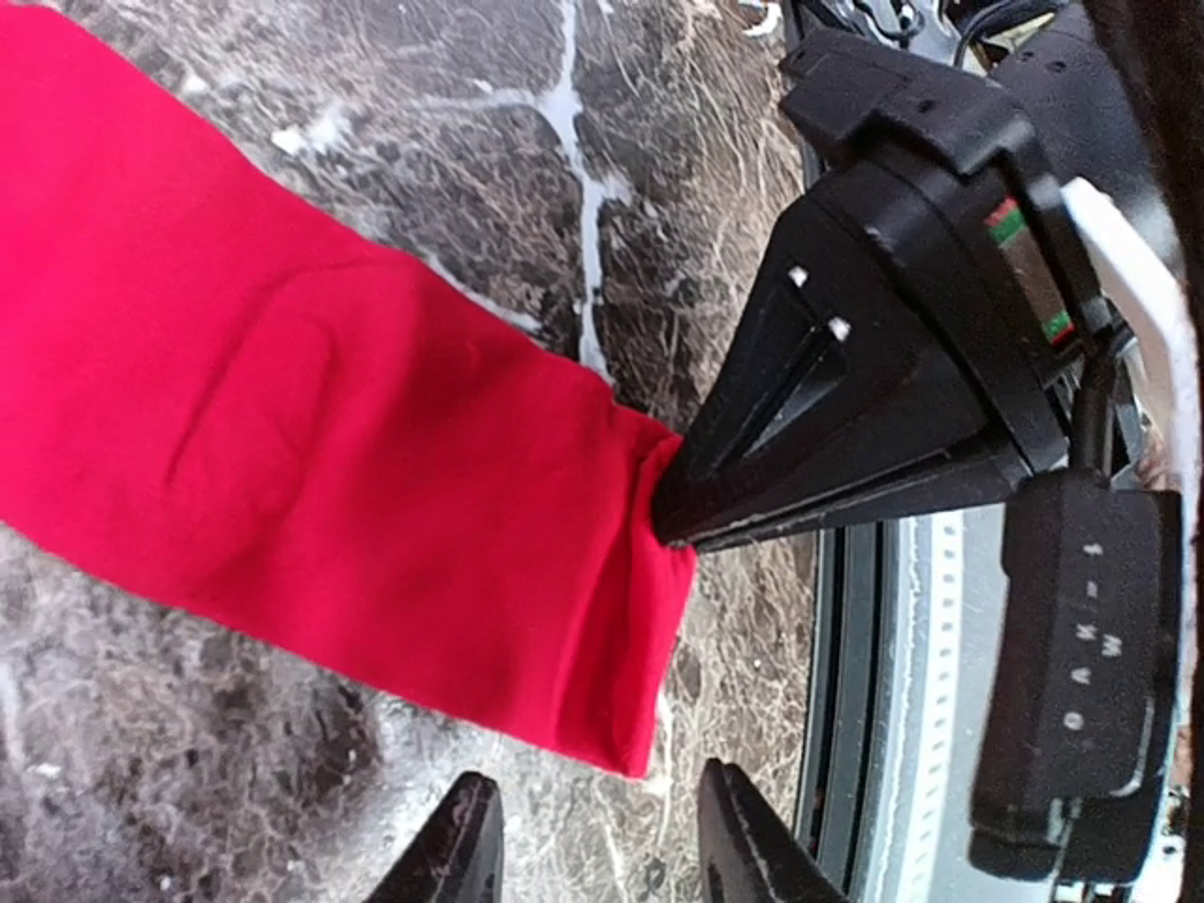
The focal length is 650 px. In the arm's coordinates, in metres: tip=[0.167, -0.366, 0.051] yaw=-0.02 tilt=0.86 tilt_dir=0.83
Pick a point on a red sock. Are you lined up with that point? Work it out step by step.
Red sock: pixel (269, 427)
Where the gripper would land, going straight down: (488, 743)
Gap right in the picture ~ -0.044 m
Gap up in the picture ~ 0.058 m
Picture right, in the arm's axes = (cos(yaw), sin(yaw)) = (cos(-0.02), sin(-0.02)) = (1.000, -0.020)
Picture up, in the arm's axes = (-sin(yaw), cos(yaw)) = (0.020, 1.000)
Move = gap right * picture right + gap up * picture up = -0.044 * (1.000, -0.020) + 0.058 * (0.020, 1.000) = (-0.043, 0.059) m
New position = tip + move = (0.167, -0.366) + (-0.043, 0.059) = (0.124, -0.307) m
Distance to move = sqrt((-0.043)**2 + 0.059**2) = 0.073 m
Lined up (within 0.02 m)? 0.073 >= 0.02, so no
